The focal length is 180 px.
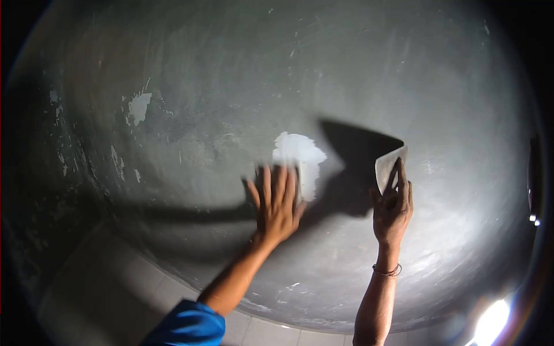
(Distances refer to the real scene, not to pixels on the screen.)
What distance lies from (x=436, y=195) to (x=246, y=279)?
44.7 cm

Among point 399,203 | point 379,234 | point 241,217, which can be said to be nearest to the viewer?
point 399,203

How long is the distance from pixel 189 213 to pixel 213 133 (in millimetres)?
301

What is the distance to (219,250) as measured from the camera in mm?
600

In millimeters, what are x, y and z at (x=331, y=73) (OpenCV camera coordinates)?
(92, -157, 221)

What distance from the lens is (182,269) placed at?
93.4 centimetres

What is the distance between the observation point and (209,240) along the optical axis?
0.567 metres

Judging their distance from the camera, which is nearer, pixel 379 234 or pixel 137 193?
pixel 379 234

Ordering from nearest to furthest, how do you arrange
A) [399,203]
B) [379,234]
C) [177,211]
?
[399,203] → [379,234] → [177,211]

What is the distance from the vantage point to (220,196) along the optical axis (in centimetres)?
41.7

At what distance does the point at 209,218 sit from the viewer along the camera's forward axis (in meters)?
0.487

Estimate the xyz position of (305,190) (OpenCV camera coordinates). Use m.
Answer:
(0.068, 0.023, 0.341)

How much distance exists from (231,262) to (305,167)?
244 mm

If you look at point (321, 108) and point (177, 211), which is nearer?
point (321, 108)

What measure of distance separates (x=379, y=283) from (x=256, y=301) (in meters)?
0.786

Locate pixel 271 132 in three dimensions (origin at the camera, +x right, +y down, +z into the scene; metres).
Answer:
(0.003, -0.079, 0.301)

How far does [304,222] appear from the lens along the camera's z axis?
39.2cm

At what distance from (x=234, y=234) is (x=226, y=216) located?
7.4 cm

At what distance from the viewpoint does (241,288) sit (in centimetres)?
31.8

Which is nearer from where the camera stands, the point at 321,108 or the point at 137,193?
the point at 321,108

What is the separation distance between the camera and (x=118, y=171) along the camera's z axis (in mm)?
562

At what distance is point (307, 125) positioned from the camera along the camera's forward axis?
0.912 ft

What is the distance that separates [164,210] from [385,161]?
0.674 meters
